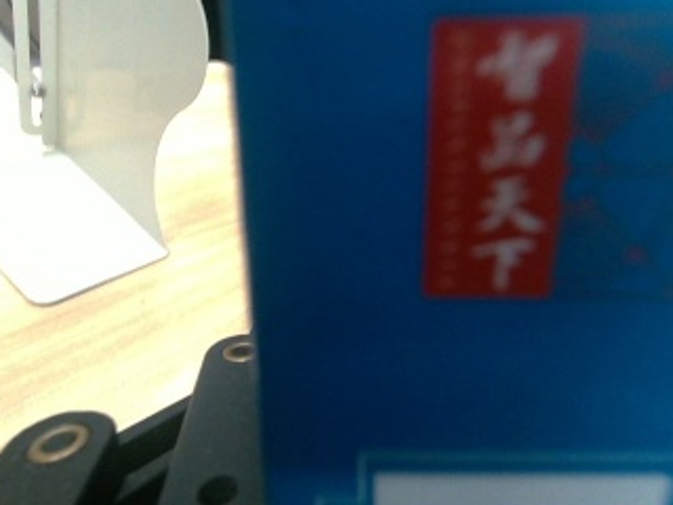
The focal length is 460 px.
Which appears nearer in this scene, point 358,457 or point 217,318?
point 358,457

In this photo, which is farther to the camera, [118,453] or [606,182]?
[118,453]

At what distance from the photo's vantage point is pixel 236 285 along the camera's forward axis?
32.1cm

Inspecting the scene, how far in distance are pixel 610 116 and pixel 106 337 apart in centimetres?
27.4

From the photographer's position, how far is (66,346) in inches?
9.69

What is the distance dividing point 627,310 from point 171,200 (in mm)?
356

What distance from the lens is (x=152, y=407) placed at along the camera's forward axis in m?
0.239

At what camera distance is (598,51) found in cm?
3.6

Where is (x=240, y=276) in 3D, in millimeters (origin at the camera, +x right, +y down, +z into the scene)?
(-68, 17, 328)

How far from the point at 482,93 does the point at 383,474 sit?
41mm

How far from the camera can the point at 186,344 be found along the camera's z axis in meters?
0.273

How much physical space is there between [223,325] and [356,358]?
0.259 m

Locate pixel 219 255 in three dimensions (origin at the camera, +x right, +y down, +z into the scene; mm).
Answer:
(-85, 2, 336)

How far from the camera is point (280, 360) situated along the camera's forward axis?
0.047 m

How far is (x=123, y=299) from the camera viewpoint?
0.279m

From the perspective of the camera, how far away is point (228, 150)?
441 millimetres

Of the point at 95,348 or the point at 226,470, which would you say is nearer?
the point at 226,470
